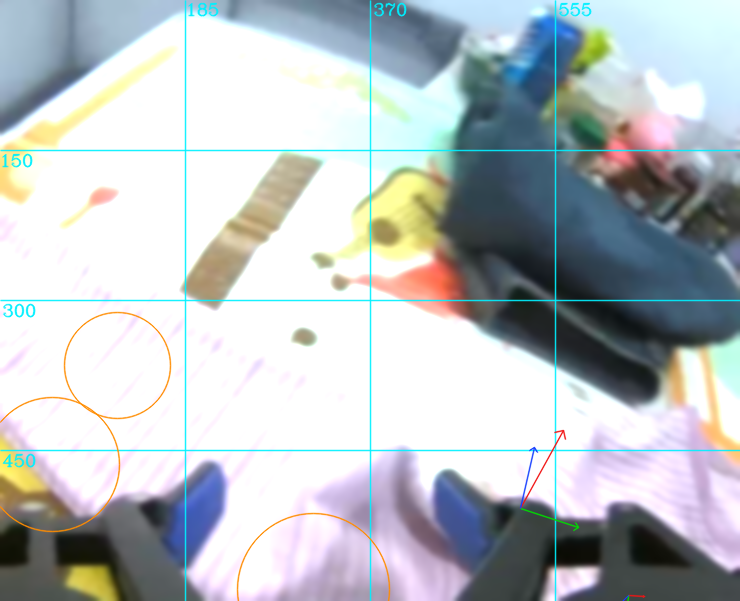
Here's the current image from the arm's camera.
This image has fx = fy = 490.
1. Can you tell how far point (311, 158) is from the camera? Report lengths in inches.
15.0
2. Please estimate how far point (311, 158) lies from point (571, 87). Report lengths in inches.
14.1
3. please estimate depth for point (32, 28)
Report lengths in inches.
43.7
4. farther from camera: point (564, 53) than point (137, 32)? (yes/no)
No
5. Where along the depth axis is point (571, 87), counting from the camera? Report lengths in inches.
20.8
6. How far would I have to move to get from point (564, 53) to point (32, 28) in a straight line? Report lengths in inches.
60.1
